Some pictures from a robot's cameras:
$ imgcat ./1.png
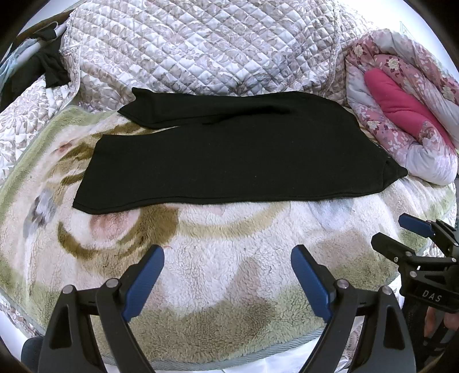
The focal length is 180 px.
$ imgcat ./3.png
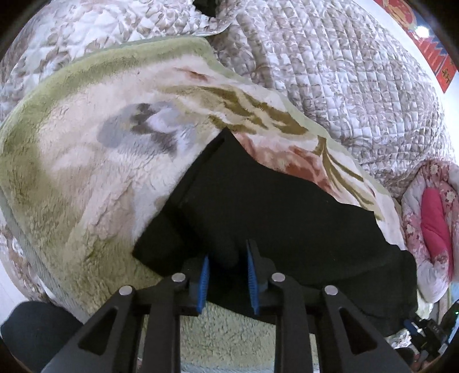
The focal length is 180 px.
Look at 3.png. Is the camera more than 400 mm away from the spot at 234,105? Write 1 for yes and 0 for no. 0
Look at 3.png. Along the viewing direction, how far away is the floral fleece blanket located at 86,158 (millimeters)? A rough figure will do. Roughly 106 mm
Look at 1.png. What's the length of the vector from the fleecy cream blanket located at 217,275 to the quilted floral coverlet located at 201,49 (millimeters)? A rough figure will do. Roughly 491 mm
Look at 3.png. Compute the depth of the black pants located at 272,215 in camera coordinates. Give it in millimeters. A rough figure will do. Roughly 156 mm
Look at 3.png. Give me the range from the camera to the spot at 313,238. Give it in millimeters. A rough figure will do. Roughly 164 mm
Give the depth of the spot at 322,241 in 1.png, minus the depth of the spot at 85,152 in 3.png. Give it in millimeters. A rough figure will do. 57 mm
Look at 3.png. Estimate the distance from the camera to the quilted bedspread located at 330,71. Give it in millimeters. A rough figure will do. Roughly 316 mm
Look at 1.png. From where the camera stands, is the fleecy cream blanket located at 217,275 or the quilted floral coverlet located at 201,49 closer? The fleecy cream blanket
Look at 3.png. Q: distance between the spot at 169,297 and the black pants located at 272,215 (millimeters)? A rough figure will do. Roughly 117 mm
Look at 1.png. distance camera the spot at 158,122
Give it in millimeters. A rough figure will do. Roughly 301 mm
